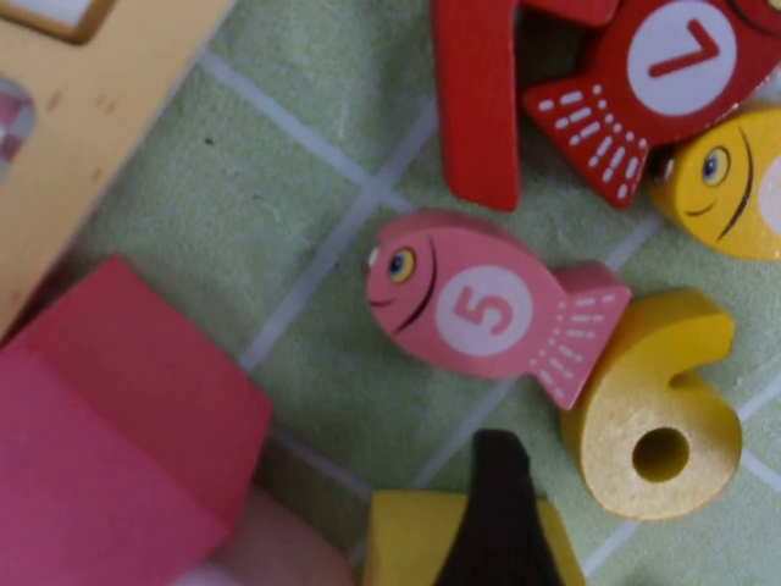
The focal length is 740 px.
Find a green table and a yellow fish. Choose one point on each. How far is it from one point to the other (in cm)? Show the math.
Green table: at (330, 123), depth ~ 11.7 cm
Yellow fish: at (726, 183), depth ~ 10.8 cm
Offset across the image ~ 5.9 cm
Depth offset = 11.7 - 10.8 = 0.9 cm
Straight-line distance = sqrt(offset across the image**2 + depth offset**2) = sqrt(5.9**2 + 0.9**2) = 6.0 cm
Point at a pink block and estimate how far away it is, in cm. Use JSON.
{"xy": [110, 429], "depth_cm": 9.3}
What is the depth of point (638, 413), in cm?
12.0
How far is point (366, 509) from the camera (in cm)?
13.9
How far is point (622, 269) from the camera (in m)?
0.125
